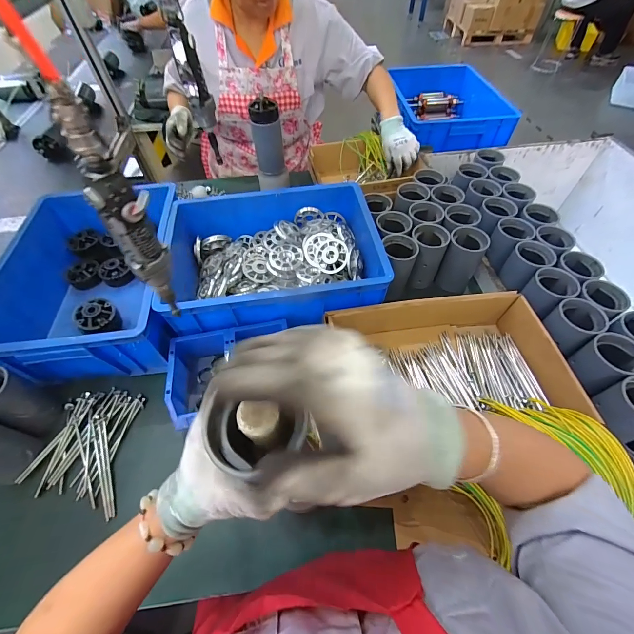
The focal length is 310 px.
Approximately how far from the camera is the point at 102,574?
25.2 cm

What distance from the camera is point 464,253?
2.037 feet

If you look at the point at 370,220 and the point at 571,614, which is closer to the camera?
the point at 571,614

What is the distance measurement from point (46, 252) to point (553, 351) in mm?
979

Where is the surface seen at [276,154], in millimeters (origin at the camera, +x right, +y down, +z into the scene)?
(-108, -428, 824)

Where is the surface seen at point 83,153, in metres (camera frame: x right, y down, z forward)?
(-0.188, -0.131, 0.250)

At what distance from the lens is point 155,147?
1.327 m

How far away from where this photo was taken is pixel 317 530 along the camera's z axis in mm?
448

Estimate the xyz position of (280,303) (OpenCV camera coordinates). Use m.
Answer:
(-0.065, -0.025, 0.555)

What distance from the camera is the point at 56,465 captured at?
49.9 centimetres

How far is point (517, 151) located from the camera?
3.186ft

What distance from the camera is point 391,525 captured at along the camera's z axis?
1.497 feet

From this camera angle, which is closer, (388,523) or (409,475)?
(409,475)

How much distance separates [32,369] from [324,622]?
2.089 ft

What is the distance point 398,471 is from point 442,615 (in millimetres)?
137

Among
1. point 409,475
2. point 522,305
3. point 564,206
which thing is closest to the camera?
point 409,475

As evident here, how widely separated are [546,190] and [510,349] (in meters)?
0.808

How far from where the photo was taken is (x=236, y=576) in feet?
1.427

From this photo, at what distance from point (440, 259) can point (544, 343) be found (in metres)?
0.241

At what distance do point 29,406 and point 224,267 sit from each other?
0.420 m

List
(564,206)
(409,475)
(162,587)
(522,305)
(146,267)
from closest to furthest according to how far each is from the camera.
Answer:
1. (409,475)
2. (146,267)
3. (162,587)
4. (522,305)
5. (564,206)

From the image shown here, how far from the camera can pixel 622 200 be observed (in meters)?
0.944

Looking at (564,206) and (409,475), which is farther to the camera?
(564,206)
